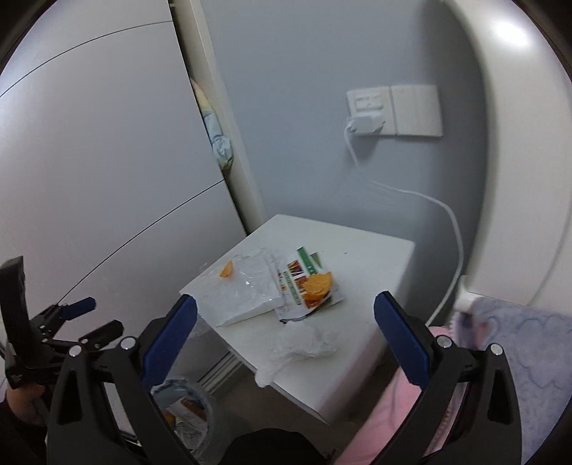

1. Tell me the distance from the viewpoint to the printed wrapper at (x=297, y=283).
about 36.8 cm
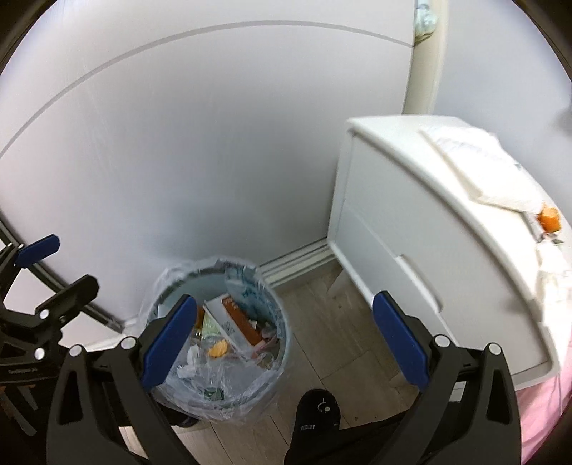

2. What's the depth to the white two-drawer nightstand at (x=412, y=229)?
about 22.1 cm
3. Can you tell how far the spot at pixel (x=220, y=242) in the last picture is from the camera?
about 45.6 cm
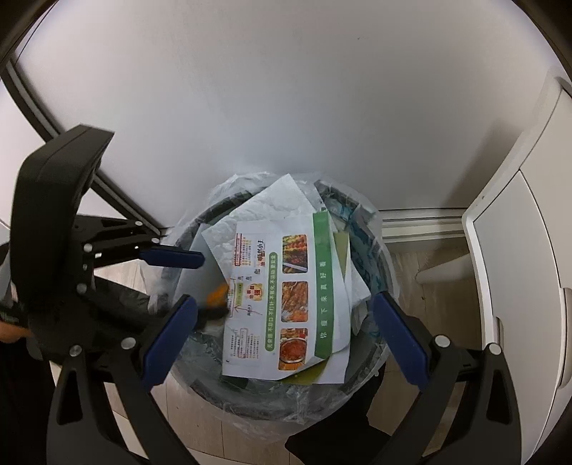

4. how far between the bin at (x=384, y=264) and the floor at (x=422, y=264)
about 36.4 cm
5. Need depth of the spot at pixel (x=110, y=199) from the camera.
about 24.5 cm
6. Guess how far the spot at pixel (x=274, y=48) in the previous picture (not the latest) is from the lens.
about 22.4 cm
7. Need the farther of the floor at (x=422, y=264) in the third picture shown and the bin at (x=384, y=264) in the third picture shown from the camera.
the floor
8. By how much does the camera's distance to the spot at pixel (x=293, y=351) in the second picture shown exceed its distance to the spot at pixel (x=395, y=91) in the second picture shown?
about 18.0 cm
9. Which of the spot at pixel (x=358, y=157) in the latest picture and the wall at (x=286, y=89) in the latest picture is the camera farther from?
the spot at pixel (x=358, y=157) in the latest picture
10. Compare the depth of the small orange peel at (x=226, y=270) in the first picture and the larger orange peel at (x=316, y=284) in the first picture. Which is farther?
the small orange peel
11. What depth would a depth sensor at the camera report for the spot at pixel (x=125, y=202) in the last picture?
about 26.3 cm
